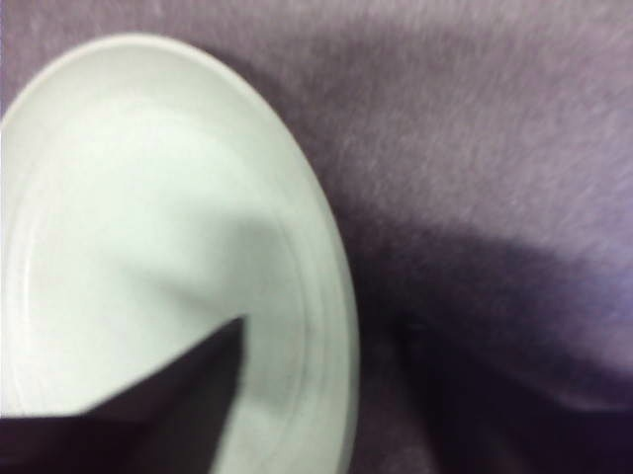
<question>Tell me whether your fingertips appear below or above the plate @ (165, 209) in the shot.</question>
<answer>In the shot, the fingertips are below the plate @ (165, 209).</answer>
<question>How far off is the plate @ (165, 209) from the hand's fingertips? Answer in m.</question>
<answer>Right now, the plate is 0.082 m from the gripper tips.</answer>
